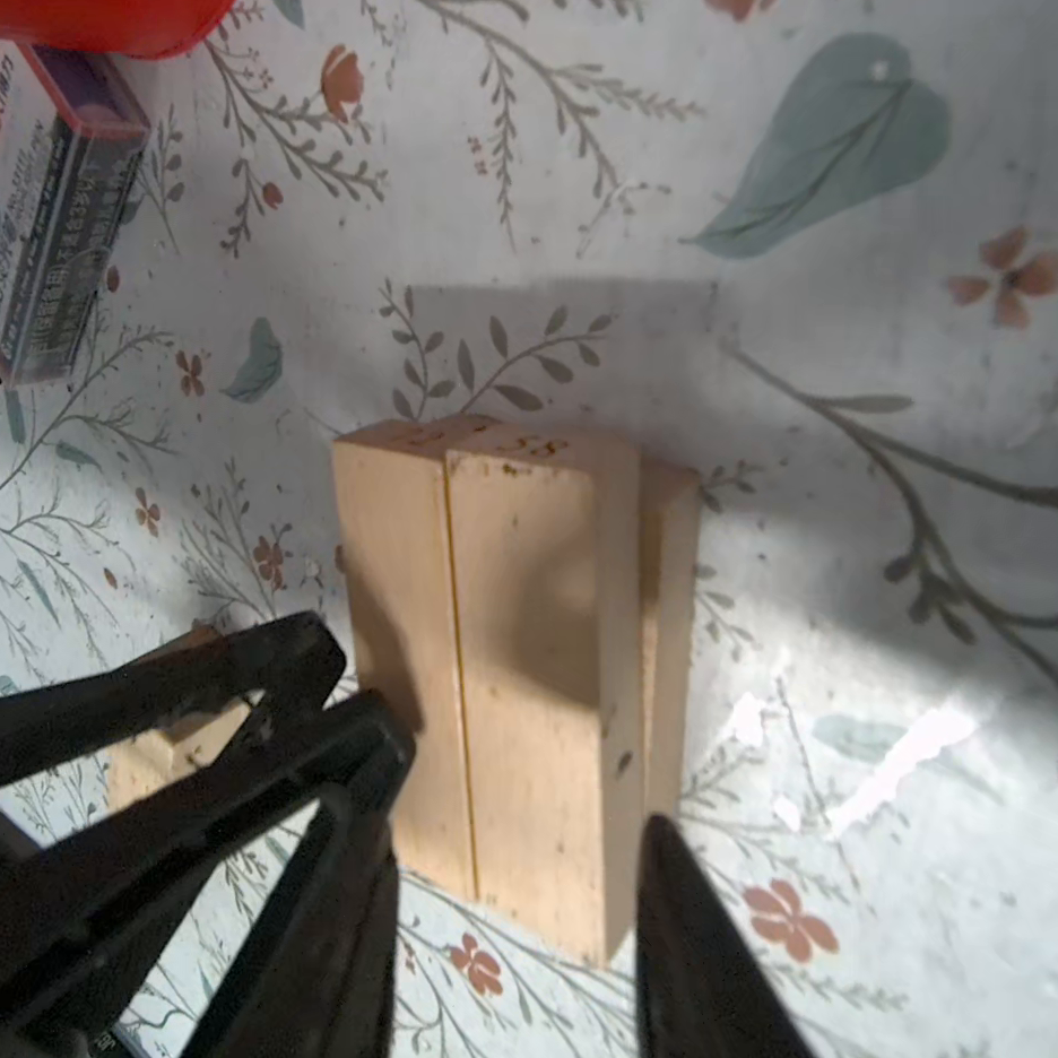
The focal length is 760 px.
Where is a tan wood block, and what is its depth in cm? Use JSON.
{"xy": [544, 493], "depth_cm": 10.1}
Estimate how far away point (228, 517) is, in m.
0.202
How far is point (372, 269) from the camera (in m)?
0.151
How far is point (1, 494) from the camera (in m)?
0.295
